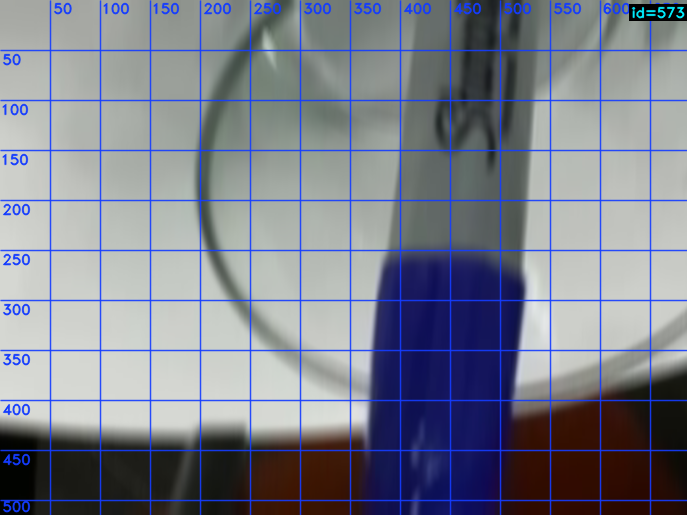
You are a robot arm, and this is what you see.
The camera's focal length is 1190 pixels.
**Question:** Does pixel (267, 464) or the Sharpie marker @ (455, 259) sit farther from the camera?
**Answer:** Pixel (267, 464)

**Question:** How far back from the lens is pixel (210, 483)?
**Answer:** 13.6 centimeters

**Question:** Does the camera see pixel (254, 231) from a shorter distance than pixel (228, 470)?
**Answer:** No

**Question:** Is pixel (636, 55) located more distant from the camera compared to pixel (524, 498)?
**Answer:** No

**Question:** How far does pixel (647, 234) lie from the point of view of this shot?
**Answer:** 19.7 centimeters

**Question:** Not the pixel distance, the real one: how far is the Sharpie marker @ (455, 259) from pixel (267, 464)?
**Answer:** 126.2 centimeters

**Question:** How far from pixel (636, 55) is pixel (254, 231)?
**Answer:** 8.1 centimeters

